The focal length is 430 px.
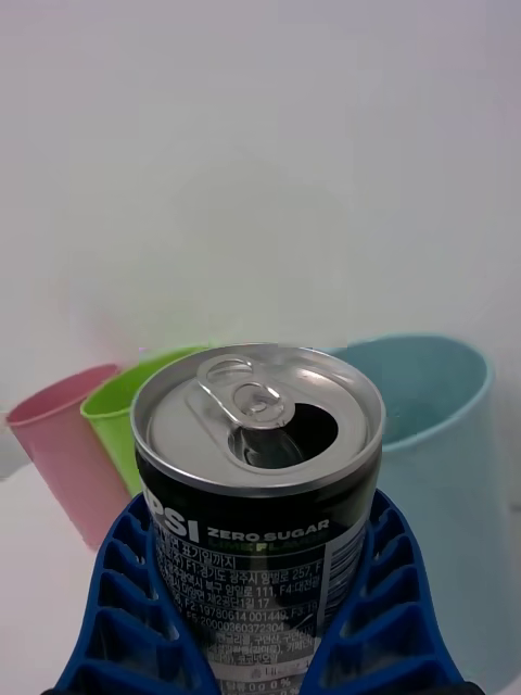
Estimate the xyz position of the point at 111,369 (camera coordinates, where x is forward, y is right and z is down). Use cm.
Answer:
(64.0, -21.7, 2.8)

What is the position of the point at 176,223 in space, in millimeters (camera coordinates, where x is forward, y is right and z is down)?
(481, -90, -144)

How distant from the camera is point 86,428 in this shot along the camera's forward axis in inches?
20.85

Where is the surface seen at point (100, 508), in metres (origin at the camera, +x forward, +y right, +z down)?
(0.565, -0.207, 0.210)

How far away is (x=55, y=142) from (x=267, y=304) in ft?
1.095

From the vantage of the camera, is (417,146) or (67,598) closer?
(417,146)

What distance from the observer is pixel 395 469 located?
23.3 cm

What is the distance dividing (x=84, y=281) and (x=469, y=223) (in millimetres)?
494

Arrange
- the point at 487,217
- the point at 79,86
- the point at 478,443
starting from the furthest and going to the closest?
the point at 79,86 → the point at 487,217 → the point at 478,443

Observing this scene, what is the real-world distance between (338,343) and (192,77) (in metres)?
0.294

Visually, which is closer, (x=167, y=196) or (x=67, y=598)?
(x=167, y=196)

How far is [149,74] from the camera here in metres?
0.421

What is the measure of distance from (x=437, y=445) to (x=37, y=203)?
1.932 feet

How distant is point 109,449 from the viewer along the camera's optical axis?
47.0 cm

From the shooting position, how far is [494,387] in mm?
377

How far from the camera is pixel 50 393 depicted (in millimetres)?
645

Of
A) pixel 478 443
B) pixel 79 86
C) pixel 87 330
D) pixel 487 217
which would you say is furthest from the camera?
pixel 87 330

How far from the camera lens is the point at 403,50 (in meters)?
0.311

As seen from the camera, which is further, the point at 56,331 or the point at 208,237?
the point at 56,331

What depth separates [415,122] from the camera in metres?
0.326

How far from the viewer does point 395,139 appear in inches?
13.27

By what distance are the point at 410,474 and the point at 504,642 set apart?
0.171m

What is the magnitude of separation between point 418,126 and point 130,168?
0.310 meters
